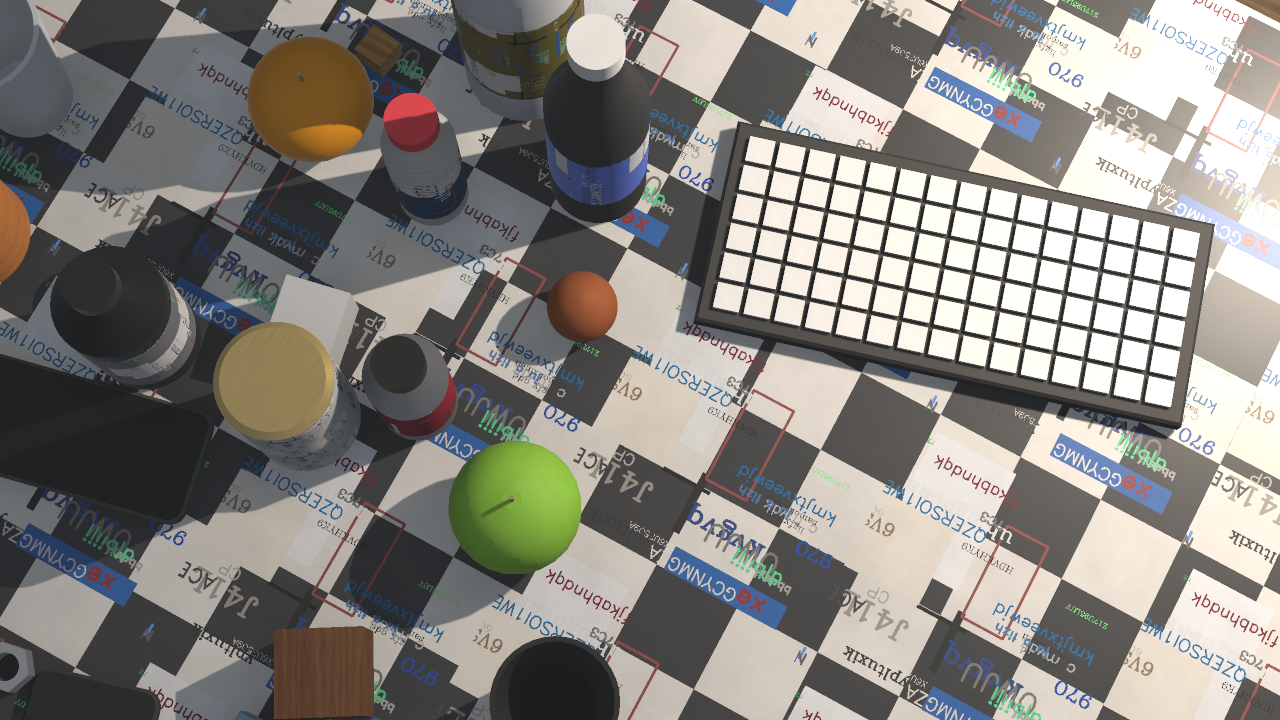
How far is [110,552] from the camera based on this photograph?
1.14 metres

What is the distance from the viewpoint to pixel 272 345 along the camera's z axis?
1041mm

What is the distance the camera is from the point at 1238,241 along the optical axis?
1189 mm

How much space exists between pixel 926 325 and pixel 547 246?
23.7 centimetres

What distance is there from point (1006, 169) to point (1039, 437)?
17.0 centimetres

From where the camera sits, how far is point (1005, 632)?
1138 millimetres

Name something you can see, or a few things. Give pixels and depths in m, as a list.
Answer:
- ball [582, 306]: 1.130 m

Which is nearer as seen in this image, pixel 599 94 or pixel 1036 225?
pixel 599 94

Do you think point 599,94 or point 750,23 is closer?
point 599,94

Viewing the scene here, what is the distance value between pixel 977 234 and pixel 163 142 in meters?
0.51

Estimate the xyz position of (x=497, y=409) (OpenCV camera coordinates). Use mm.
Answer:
(-86, 30, 1160)

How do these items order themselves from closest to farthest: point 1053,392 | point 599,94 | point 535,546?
point 599,94, point 535,546, point 1053,392

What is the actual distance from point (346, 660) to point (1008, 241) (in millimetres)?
469

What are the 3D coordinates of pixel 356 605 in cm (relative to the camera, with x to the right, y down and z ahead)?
(-16.8, 14.6, 113.5)

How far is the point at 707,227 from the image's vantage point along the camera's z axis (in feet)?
3.89

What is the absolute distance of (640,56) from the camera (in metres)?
1.21

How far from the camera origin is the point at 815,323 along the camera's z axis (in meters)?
1.16

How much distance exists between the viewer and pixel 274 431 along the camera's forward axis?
3.384ft
